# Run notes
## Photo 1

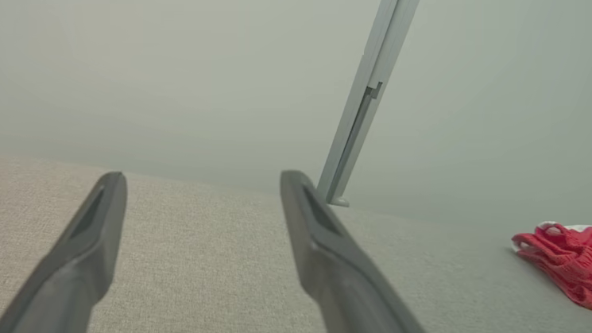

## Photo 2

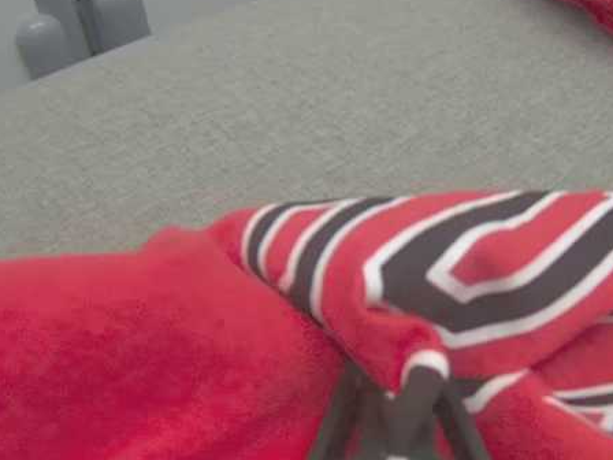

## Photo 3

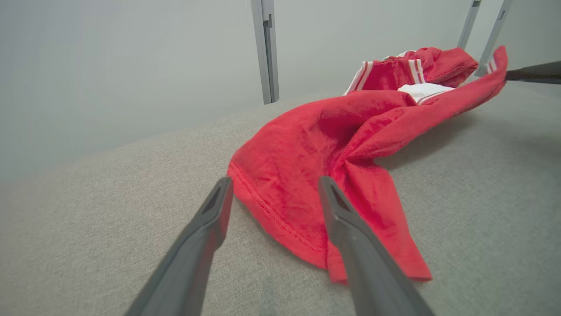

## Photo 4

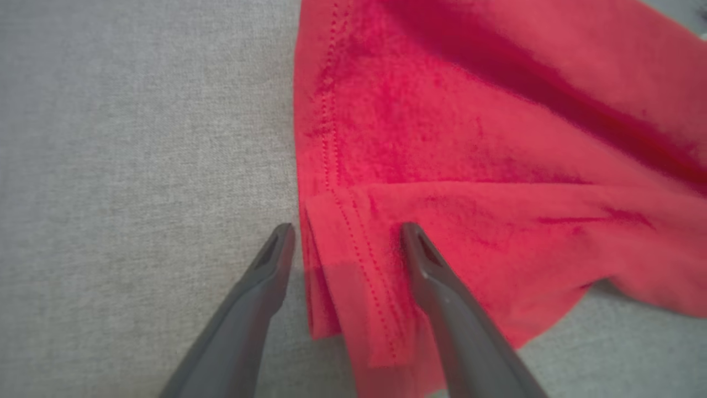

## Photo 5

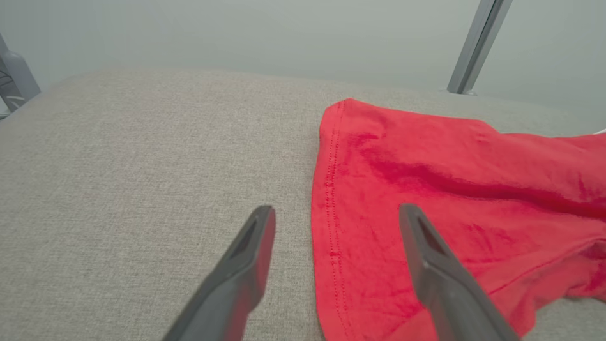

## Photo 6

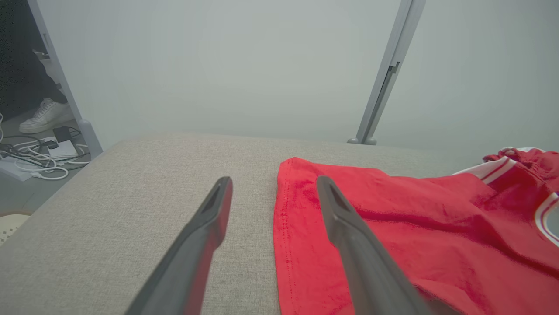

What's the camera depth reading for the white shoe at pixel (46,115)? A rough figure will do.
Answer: roughly 109 centimeters
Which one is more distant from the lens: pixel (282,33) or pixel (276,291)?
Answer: pixel (282,33)
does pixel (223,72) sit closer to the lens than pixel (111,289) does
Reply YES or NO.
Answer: NO
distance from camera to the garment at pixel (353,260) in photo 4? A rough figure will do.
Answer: roughly 9 centimeters
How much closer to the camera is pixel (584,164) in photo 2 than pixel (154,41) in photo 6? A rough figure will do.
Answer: 34 centimeters
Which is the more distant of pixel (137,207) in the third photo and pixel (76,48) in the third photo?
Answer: pixel (76,48) in the third photo
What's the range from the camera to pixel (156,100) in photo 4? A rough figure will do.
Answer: roughly 12 centimeters
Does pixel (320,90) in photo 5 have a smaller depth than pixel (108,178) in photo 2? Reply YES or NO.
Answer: NO
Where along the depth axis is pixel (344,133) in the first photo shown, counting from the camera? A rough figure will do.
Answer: roughly 81 centimeters
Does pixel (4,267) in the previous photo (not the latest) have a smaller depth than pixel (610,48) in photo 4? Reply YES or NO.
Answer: NO
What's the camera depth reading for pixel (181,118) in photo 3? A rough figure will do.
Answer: roughly 64 centimeters
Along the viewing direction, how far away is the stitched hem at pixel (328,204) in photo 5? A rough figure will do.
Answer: roughly 23 centimeters
